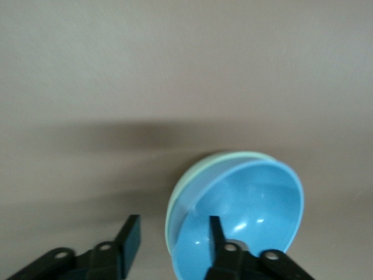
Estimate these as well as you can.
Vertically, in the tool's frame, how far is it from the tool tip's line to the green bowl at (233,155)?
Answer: 0.044 m up
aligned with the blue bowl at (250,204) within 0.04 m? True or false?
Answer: false
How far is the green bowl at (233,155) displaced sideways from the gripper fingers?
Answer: 0.054 m right
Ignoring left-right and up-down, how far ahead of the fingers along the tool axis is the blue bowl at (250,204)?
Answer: 0.077 m
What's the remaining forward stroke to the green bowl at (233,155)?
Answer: 0.060 m
